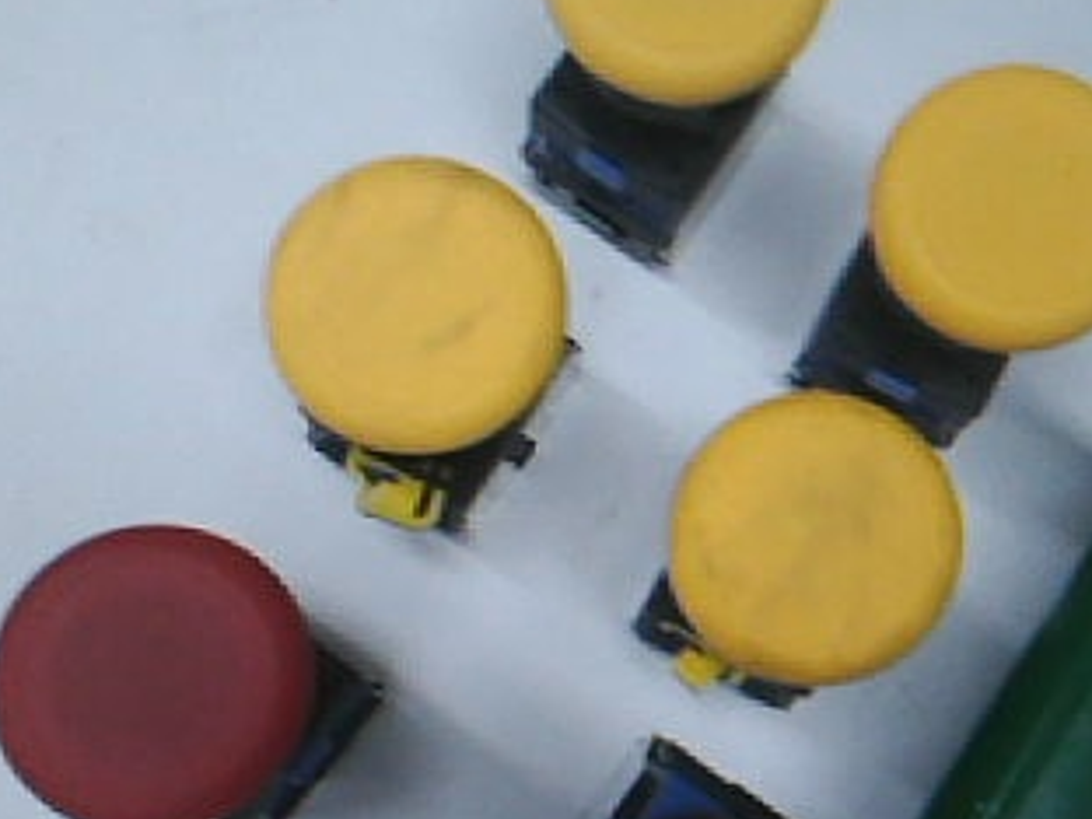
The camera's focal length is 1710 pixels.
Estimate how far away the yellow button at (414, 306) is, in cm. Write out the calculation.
Physical size: about 3.7 cm
Endpoints: (267, 306), (565, 306)
Size in pixels = 565 - 267 = 298 px
Depth = focal length * physical size / size in pixels = 1710 * 3.7 / 298 = 21.2 cm
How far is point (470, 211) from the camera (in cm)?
21.7
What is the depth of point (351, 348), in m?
0.215
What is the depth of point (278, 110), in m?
0.291
